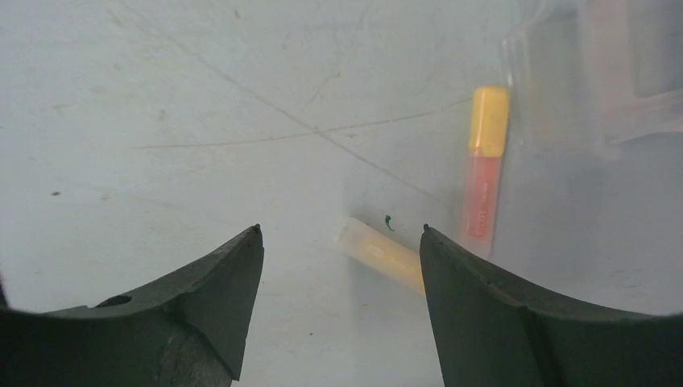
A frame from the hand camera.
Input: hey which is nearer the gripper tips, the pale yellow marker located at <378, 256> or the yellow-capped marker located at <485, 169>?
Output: The pale yellow marker.
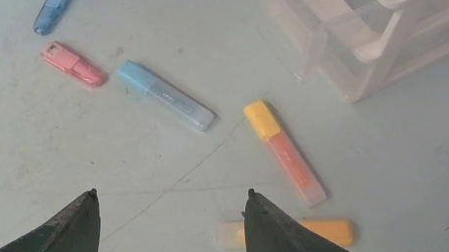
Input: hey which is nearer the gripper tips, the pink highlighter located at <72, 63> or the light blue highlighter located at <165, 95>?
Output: The light blue highlighter.
